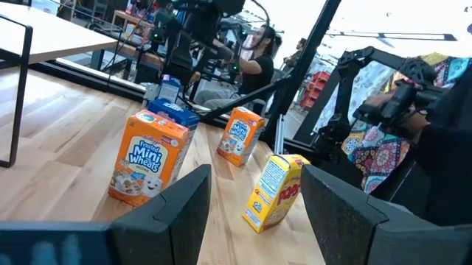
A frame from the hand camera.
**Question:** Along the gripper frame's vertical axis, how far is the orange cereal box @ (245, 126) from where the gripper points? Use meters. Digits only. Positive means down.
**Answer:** +0.116

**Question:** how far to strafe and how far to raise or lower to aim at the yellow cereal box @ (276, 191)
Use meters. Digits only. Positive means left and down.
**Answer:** -0.047, +0.148

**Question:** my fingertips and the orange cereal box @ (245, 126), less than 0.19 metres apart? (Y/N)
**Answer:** N

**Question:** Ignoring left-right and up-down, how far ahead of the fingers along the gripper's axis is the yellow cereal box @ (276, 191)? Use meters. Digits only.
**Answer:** 0.211

